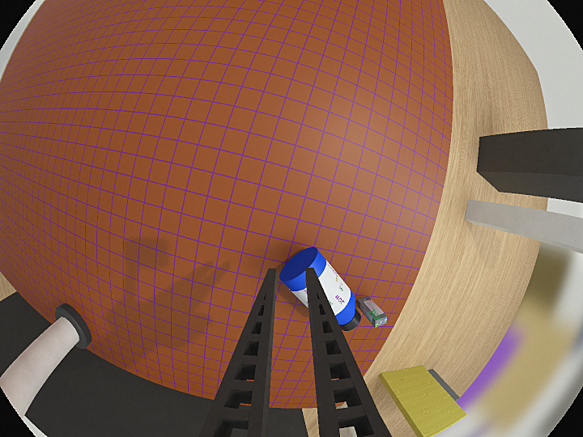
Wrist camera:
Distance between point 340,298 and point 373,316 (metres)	0.057 metres
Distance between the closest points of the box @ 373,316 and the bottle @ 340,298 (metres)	0.007 metres
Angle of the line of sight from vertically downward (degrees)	12 degrees
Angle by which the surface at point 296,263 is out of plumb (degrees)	0 degrees
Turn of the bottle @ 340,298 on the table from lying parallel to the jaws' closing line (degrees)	52 degrees
